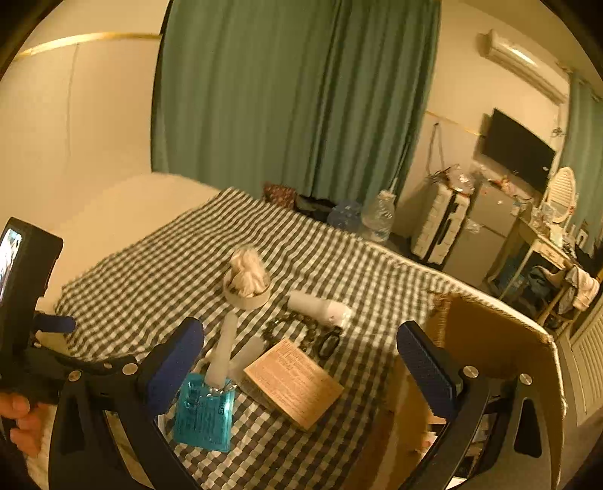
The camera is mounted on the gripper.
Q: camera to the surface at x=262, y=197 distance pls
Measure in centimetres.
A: 171.5cm.
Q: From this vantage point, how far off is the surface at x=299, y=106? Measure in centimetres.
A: 160.8cm.
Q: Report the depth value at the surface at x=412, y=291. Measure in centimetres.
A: 42.7cm.
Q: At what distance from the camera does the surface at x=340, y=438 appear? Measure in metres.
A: 0.212m.
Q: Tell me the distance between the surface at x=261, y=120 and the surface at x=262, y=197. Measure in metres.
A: 0.617m.
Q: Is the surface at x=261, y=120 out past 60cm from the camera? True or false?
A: True.
